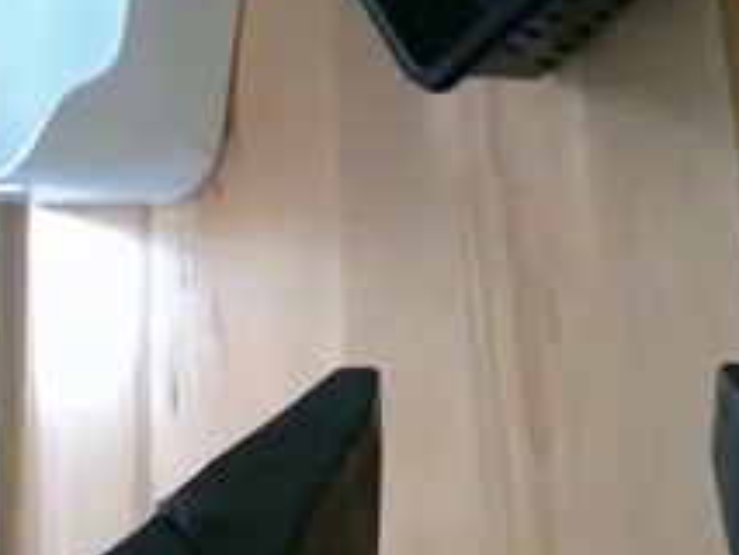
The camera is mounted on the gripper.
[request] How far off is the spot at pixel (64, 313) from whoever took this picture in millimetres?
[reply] 439 mm.
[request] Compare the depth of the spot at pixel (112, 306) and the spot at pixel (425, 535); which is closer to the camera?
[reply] The spot at pixel (425, 535).
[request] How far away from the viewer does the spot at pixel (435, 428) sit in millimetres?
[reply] 334 mm.
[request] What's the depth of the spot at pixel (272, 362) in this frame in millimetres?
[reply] 375 mm.
